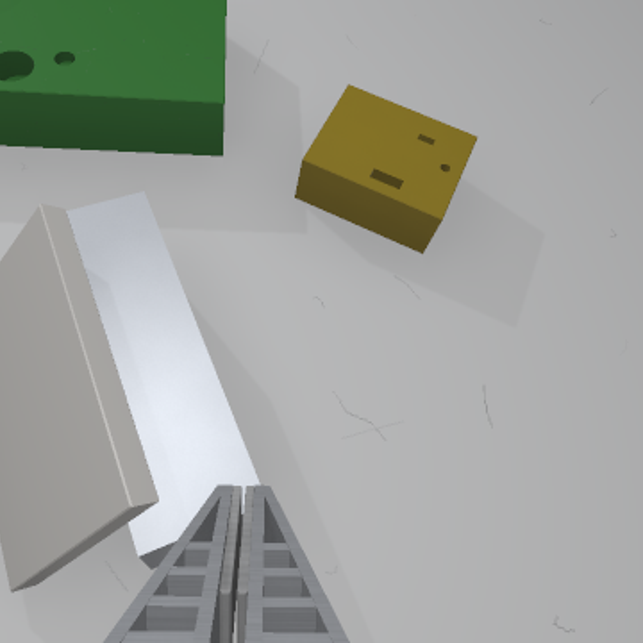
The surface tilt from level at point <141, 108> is 89 deg.
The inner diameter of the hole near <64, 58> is 10 millimeters.
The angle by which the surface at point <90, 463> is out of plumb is 39 deg.
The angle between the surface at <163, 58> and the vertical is 90 deg.
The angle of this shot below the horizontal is 61 deg.
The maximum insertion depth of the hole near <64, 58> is 6 millimeters.
